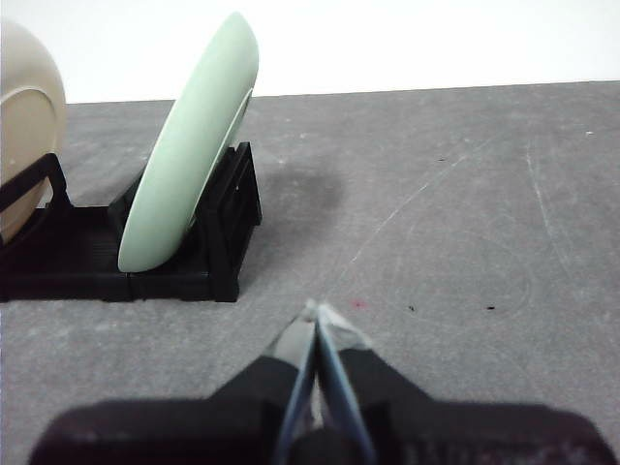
Which object, the spot at (73, 194) or the spot at (181, 201), has more distance to the camera? Use a full sentence. -> From the camera's viewpoint, the farther of the spot at (73, 194) and the spot at (181, 201) is the spot at (73, 194).
How far do you reckon the spot at (367, 275) is from the spot at (73, 194)? Use a full sentence. -> A string stretched from the spot at (367, 275) to the spot at (73, 194) would measure 14.0 inches.
Estimate the distance from the camera to the spot at (367, 275). Use a full sentence. -> The distance from the camera to the spot at (367, 275) is 13.2 inches.
If I'm looking through this camera, how far away is the spot at (452, 154)? Use a full sentence. -> The estimated depth of the spot at (452, 154) from the camera is 19.9 inches.
What distance separates the spot at (358, 212) from the camera? Use a full sentence. -> The depth of the spot at (358, 212) is 16.3 inches.
Is the spot at (176, 34) farther from the camera than the spot at (257, 350), or is it the other way around? Use a full sentence. -> Between the spot at (176, 34) and the spot at (257, 350), the more distant from the lens is the spot at (176, 34).
